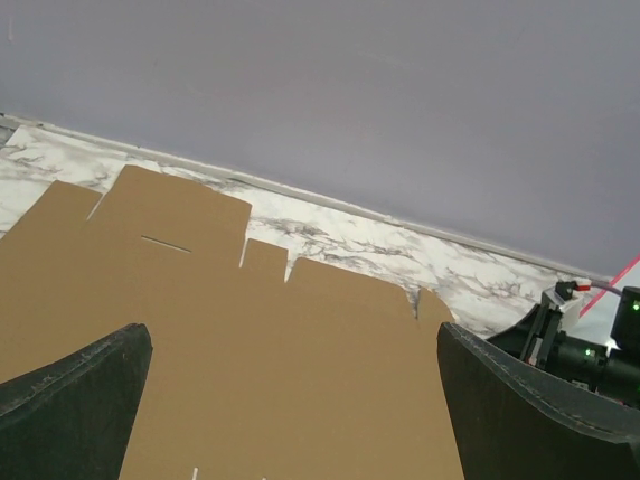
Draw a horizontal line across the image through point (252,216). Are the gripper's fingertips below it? yes
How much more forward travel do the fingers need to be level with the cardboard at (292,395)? 136 mm
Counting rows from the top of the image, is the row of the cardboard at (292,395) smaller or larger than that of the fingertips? larger
